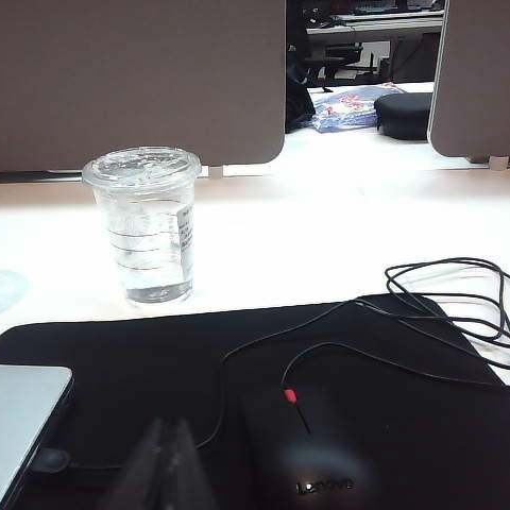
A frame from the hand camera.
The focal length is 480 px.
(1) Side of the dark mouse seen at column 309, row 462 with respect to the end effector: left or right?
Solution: right
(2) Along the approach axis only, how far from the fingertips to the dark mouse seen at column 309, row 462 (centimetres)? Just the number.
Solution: 9.0
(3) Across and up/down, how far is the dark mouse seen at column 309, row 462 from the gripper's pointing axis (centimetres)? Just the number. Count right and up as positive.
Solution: 5.3, -13.3
